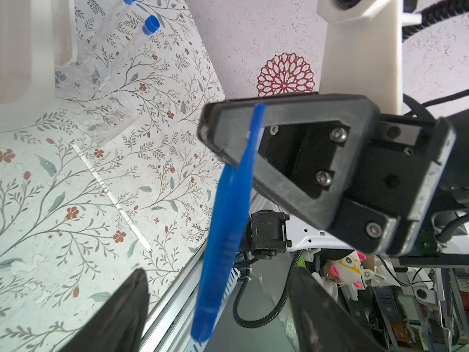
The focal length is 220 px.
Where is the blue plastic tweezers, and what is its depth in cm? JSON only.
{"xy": [225, 225], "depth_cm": 8.7}
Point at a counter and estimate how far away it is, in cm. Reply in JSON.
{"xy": [13, 198], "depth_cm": 25.1}
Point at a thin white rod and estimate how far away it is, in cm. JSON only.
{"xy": [111, 198], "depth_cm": 33.7}
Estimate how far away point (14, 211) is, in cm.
24.9
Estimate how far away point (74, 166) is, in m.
0.308
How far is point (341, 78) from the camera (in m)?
0.138
